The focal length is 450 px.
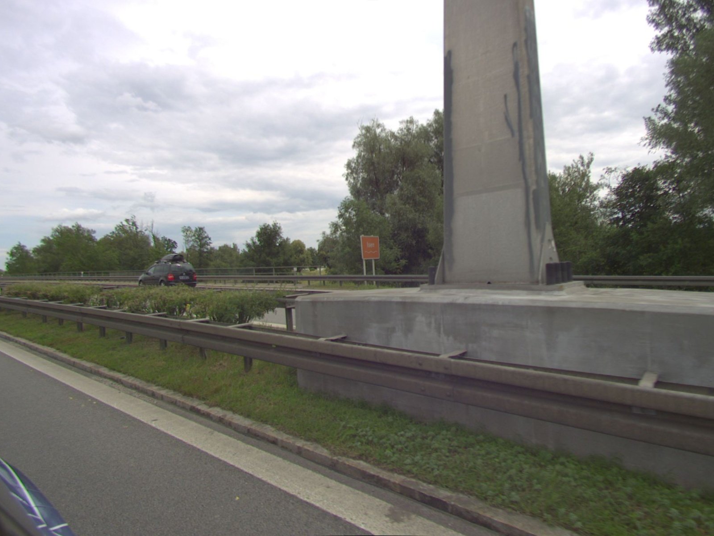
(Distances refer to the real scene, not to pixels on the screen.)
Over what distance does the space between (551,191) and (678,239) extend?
11421mm

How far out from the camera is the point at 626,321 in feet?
9.05

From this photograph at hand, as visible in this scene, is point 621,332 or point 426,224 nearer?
point 621,332

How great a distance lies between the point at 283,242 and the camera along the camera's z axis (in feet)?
182

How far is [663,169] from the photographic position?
3118 centimetres

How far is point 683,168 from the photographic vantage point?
1221 inches

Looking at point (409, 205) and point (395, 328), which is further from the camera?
point (409, 205)

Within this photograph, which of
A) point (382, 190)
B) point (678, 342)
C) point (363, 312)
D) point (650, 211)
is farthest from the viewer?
point (382, 190)

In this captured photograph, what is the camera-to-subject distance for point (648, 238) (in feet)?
98.5

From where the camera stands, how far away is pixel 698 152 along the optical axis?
2576cm

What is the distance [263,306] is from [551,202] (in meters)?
36.1

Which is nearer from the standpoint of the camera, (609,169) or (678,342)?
(678,342)

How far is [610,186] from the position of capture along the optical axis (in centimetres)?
4062

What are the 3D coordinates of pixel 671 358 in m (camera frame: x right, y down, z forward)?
(1.88, 0.53, 2.58)

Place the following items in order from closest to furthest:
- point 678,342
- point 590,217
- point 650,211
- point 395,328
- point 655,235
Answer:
point 678,342, point 395,328, point 655,235, point 650,211, point 590,217

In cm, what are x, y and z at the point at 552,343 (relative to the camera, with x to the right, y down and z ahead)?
(136, 51, 304)

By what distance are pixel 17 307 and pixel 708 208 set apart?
33.5m

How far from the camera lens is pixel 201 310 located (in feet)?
23.4

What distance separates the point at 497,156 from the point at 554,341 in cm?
166

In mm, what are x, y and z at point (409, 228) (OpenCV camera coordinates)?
(5300, -3855, 44626)

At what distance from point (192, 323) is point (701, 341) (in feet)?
29.6

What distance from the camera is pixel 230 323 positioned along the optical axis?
1004 cm

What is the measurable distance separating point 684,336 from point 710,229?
3589cm
